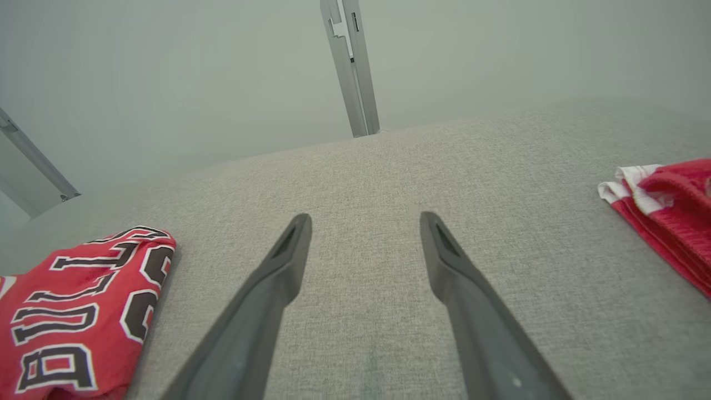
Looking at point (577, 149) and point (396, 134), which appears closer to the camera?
point (577, 149)

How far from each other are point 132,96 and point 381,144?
0.702 m

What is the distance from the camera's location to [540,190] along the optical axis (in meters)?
0.228

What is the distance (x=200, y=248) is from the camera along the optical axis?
263mm

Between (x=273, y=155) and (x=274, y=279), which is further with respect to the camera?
(x=273, y=155)

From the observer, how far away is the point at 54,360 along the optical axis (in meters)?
0.153

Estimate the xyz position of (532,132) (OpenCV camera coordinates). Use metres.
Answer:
(0.205, -0.076, 0.308)

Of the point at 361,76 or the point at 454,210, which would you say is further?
the point at 361,76

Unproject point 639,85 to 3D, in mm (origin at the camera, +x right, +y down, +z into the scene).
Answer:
(642, -255, 578)

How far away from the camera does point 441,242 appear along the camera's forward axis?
0.088m

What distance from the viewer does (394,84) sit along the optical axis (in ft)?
2.084

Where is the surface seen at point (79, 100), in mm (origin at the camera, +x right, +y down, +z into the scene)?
(-722, -259, 685)

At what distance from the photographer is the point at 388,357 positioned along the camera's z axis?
0.154 metres

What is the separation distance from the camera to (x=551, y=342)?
0.143 metres

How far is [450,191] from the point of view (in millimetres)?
249

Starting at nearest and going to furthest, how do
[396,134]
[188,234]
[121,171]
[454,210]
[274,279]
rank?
[274,279]
[454,210]
[188,234]
[396,134]
[121,171]

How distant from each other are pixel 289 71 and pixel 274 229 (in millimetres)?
496

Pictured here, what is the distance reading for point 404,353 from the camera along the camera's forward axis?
0.506 ft

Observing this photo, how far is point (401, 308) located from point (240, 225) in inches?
7.22

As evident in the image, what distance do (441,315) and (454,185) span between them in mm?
129

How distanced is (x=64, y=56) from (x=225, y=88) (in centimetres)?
39.4

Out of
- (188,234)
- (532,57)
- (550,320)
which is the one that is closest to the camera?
(550,320)

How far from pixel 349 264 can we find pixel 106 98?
0.848 metres
